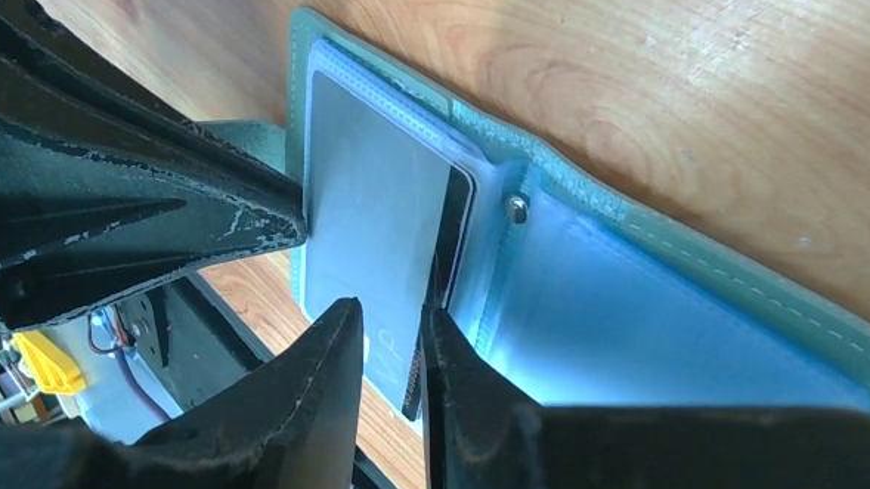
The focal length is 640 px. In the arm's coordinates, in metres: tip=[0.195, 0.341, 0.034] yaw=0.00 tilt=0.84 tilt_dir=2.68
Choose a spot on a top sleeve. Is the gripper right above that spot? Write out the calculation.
Top sleeve: at (378, 206)
Spot straight below the gripper: (448, 280)
Gap right in the image ≈ -0.015 m
Gap up in the image ≈ 0.019 m
Image right, in the arm's axes = (cos(yaw), sin(yaw)) = (cos(0.00), sin(0.00)) = (1.000, 0.000)
Image up, in the arm's axes = (-sin(yaw), cos(yaw)) = (0.000, 1.000)
Move = gap right * image right + gap up * image up = -0.015 * (1.000, 0.000) + 0.019 * (0.000, 1.000) = (-0.015, 0.019) m
Target = tip + move = (0.195, 0.341) + (-0.015, 0.019) = (0.180, 0.360) m
Length of the move = sqrt((-0.015)^2 + 0.019^2) = 0.024 m
Lined up (within 0.02 m)? 0.024 >= 0.02, so no
